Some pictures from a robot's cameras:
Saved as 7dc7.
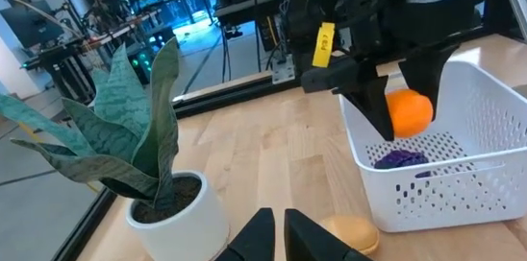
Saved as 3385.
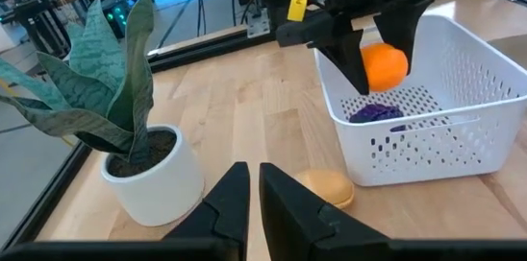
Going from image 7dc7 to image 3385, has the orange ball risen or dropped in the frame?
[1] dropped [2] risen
2
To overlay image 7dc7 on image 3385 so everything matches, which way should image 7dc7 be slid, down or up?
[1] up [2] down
1
